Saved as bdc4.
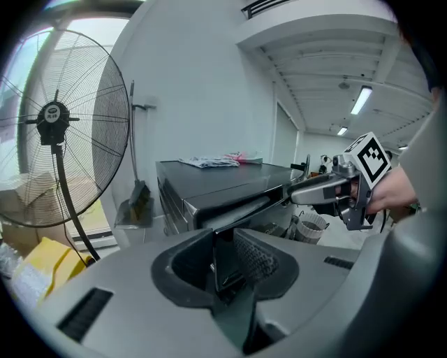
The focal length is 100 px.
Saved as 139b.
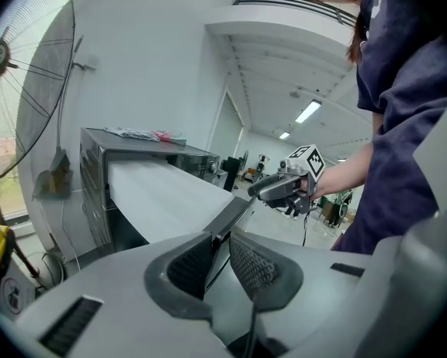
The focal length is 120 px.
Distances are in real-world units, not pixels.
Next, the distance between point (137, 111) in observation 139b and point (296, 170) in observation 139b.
about 1210 millimeters

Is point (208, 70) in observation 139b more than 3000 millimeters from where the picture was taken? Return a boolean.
false

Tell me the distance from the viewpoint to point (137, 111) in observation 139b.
about 784 millimeters

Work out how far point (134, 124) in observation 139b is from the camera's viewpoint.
about 804 millimeters

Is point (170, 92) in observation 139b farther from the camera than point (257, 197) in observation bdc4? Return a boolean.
true

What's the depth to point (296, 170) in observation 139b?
about 262 millimeters

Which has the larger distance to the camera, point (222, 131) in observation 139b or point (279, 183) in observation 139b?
point (222, 131) in observation 139b

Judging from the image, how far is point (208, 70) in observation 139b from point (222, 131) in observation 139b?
about 1791 millimeters

